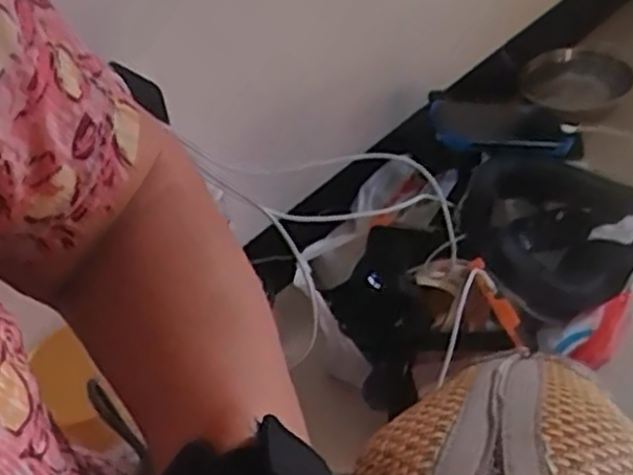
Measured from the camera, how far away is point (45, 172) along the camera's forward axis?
0.233 m

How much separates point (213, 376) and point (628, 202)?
65.5cm

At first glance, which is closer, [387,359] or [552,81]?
[387,359]

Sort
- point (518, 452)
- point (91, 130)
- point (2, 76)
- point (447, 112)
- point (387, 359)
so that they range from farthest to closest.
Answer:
point (447, 112) > point (387, 359) > point (518, 452) > point (91, 130) > point (2, 76)

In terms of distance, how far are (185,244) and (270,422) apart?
3.00 inches

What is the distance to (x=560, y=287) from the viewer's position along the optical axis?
76.0 centimetres

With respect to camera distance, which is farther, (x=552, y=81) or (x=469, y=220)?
(x=552, y=81)

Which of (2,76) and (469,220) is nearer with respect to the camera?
(2,76)

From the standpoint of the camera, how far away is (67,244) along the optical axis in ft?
0.844

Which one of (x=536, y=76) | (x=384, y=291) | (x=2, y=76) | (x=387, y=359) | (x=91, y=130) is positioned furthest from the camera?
(x=536, y=76)

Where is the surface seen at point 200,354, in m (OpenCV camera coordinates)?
(-0.039, 0.039, 0.250)

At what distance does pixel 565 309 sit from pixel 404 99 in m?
0.338

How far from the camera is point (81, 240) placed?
0.259m

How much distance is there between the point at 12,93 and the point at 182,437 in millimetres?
119

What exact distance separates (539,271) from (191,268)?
0.570 m

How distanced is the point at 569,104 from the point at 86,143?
3.340 ft

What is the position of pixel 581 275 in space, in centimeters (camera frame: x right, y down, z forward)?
(26.9, 3.9, 77.9)

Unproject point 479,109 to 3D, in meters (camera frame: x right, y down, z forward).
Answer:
(0.186, -0.146, 0.868)

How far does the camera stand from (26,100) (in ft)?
0.724

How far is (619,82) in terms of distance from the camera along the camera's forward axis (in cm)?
107.9

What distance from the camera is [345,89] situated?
38.64 inches

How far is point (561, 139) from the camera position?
2.878ft

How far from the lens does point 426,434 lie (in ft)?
1.014
